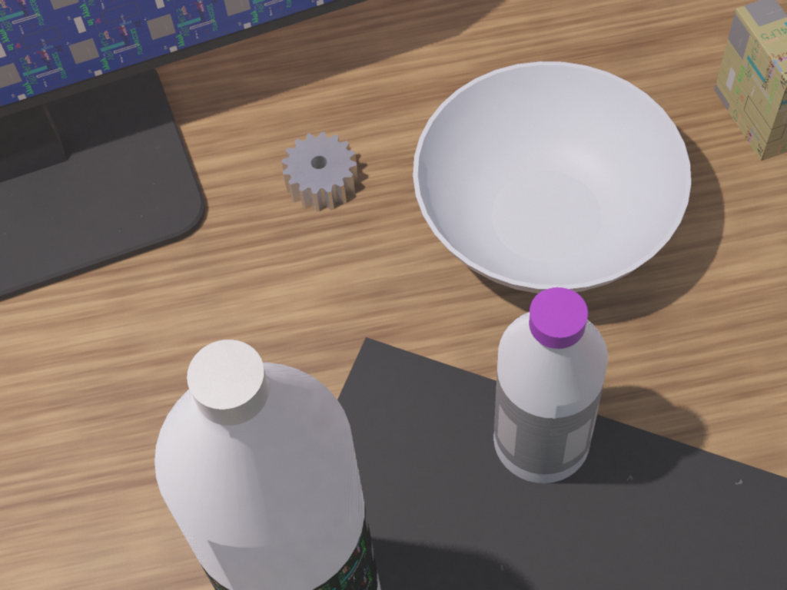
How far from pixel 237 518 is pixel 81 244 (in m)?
0.405

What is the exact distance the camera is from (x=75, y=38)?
823 mm

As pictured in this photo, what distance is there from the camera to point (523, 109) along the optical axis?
91.1 cm

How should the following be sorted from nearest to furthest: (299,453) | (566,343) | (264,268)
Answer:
(299,453)
(566,343)
(264,268)

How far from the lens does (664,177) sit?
0.870 meters

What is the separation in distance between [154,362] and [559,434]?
283 millimetres

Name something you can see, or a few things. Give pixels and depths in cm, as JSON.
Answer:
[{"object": "bowl", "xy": [552, 176], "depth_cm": 91.4}, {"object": "gear", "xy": [320, 171], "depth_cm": 90.2}]

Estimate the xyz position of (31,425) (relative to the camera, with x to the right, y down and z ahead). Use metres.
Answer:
(-0.235, 0.085, 0.842)

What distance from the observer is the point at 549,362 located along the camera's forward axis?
0.690 metres

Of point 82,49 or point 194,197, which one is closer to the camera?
point 82,49

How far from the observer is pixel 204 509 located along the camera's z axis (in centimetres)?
54.6

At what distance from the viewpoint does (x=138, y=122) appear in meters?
0.947

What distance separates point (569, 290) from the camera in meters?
0.682

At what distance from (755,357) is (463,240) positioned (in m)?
0.205

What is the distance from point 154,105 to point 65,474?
286 millimetres

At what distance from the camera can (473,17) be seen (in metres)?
0.994

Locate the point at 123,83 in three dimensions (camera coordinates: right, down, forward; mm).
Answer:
(-201, -158, 966)

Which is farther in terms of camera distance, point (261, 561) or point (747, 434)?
point (747, 434)
